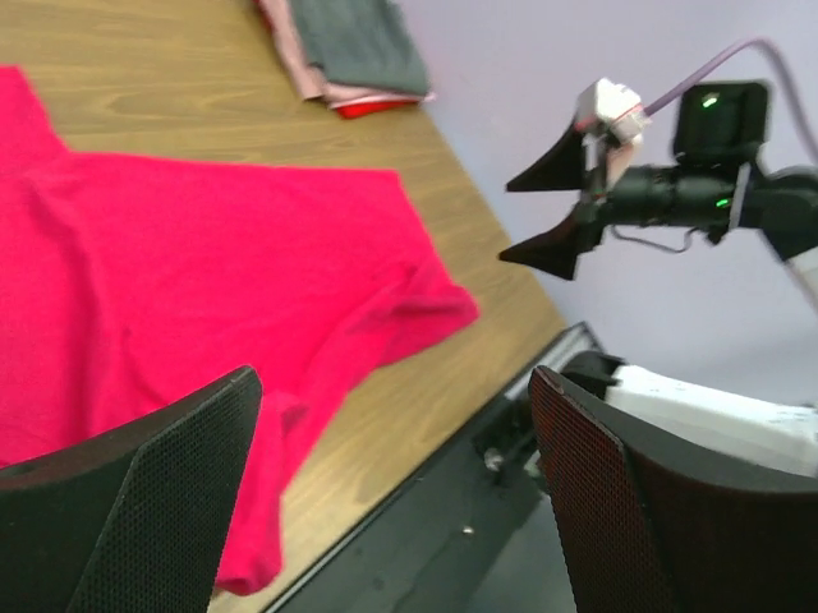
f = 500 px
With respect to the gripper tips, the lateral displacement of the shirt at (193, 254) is 200 mm left.
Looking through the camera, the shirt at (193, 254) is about 471 mm away.
